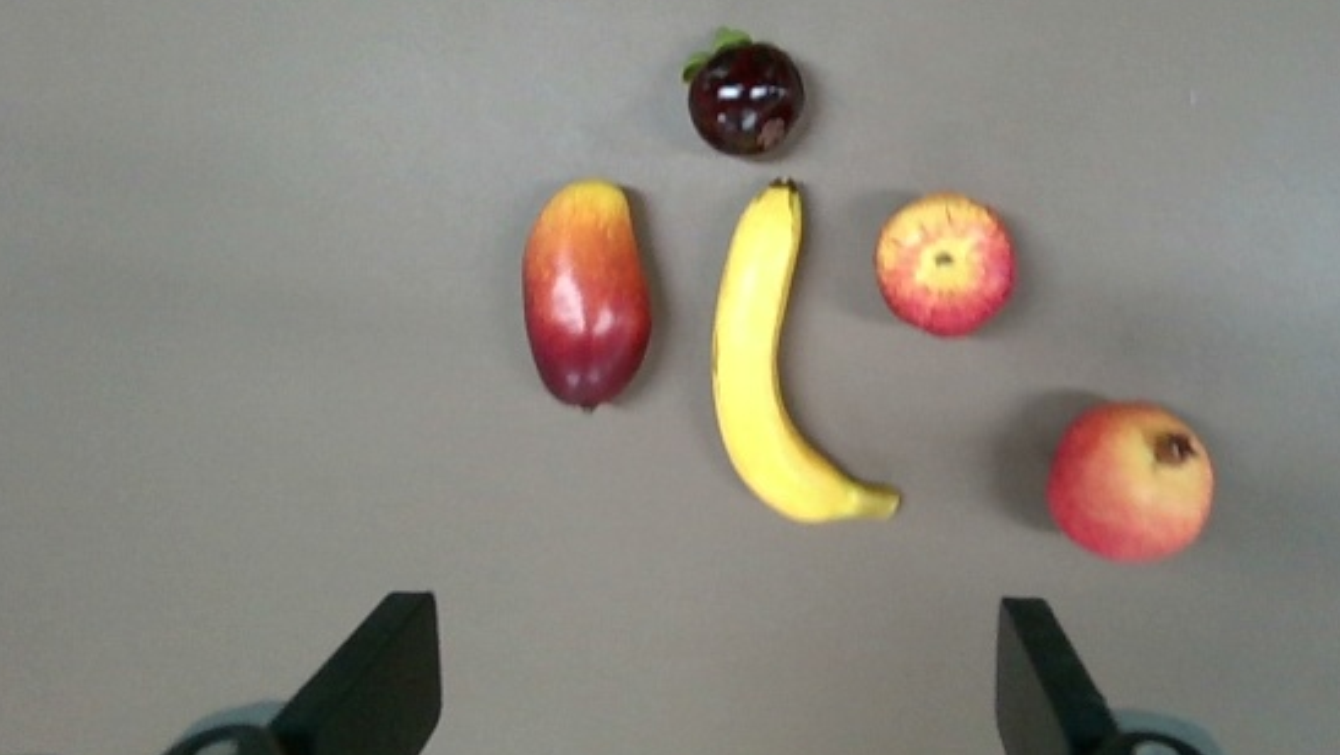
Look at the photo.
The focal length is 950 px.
In a horizontally mirrored copy of this shot, the banana at (794,479) sits on which side of the apple at (1130,484), left or right?
Answer:
right
Setting something down next to the apple at (1130,484) but not between the apple at (1130,484) and the banana at (794,479), which side of the apple at (1130,484) should it go, right or left?
Answer:
right
